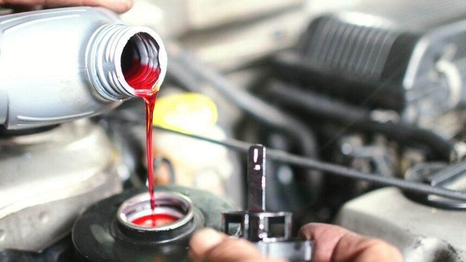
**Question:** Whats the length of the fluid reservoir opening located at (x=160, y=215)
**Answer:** Around 4.2 cm, longest side.

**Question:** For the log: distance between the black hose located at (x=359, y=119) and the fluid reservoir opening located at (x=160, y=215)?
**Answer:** About 24.4 cm apart.

